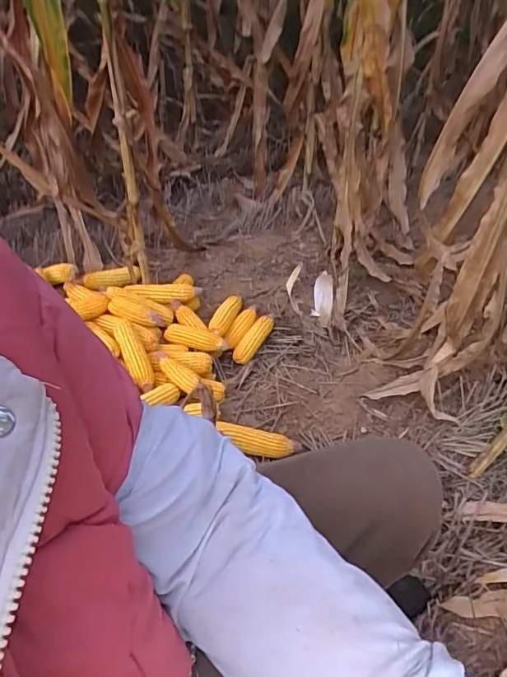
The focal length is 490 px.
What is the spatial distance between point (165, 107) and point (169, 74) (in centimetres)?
16.7

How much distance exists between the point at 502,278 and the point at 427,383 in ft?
0.939

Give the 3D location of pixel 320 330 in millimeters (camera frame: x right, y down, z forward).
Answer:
(188, -22, 1363)

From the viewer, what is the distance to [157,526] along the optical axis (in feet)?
0.993

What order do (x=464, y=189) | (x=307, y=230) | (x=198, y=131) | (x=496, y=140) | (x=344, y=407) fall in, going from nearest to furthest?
(x=496, y=140) < (x=464, y=189) < (x=344, y=407) < (x=307, y=230) < (x=198, y=131)

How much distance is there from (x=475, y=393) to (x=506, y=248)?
36.6 cm

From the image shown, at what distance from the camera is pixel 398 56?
1.548 metres

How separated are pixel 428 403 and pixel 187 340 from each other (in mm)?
603

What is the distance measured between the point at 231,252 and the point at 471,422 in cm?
86.6

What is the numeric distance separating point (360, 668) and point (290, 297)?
1153 mm

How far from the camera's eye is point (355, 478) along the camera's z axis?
48.9 centimetres

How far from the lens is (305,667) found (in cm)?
30.2

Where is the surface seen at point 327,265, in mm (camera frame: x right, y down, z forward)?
(233, -228, 1517)

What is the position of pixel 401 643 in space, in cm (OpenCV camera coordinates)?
(9.3, 19.2, 30.6)

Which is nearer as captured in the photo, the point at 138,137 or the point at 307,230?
the point at 138,137

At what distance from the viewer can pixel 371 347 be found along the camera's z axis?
1.347 metres

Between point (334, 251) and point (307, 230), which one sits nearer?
point (334, 251)

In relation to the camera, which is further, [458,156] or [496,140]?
[458,156]

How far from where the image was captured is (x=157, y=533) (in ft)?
0.997

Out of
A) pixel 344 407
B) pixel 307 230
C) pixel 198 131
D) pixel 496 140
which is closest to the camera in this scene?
pixel 496 140

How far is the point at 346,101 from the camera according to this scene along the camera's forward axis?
55.43 inches

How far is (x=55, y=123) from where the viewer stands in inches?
55.44

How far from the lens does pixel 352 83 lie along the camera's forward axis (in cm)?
129.3
